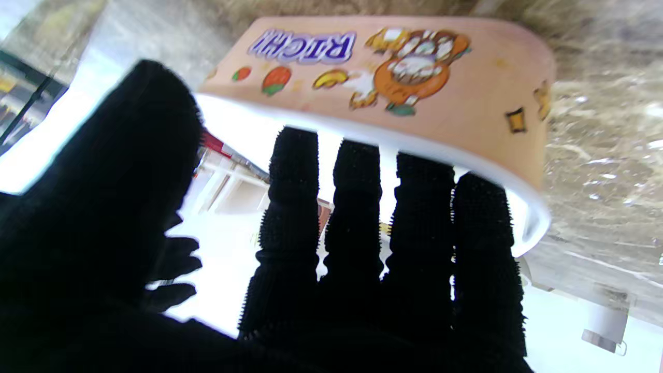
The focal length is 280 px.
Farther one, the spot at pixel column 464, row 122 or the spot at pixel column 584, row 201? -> The spot at pixel column 584, row 201.
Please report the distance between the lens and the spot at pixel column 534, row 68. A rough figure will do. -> ~81 mm.
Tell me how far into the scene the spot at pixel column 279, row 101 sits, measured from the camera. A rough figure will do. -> ~98 mm.
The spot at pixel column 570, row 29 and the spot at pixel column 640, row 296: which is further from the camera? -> The spot at pixel column 640, row 296.
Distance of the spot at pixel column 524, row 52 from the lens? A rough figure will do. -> ~82 mm.
